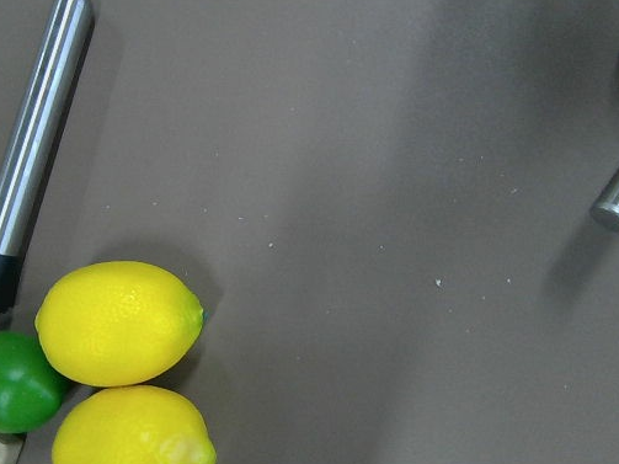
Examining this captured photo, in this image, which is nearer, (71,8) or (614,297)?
(614,297)

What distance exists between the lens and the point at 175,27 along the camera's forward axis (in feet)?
1.169

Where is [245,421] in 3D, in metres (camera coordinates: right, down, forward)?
(-0.037, 0.109, 0.326)

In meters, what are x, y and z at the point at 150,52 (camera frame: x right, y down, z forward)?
(-0.101, -0.115, 0.357)

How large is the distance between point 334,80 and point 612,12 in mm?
158

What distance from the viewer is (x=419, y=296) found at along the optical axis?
322 millimetres

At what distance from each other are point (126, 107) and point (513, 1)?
0.241 meters

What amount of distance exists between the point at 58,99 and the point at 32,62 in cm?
4.5

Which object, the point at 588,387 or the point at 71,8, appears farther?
the point at 71,8

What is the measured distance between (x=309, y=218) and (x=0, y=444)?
0.226 meters

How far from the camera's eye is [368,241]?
328mm

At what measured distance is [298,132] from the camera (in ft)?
1.113

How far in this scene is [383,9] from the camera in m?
0.340

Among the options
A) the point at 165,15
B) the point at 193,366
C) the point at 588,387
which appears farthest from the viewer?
the point at 165,15

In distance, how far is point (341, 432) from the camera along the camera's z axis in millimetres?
319

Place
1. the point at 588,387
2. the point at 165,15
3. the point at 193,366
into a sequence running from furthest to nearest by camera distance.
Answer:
the point at 165,15 > the point at 193,366 > the point at 588,387

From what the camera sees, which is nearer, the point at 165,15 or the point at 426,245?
the point at 426,245

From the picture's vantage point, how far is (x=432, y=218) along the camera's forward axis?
32.5 centimetres

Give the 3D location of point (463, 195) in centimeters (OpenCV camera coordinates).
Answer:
(8.6, -2.1, 32.4)

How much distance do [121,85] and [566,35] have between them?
267 millimetres

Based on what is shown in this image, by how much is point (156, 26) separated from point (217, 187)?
114mm

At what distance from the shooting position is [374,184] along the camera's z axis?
1.085 feet

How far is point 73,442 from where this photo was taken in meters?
0.280
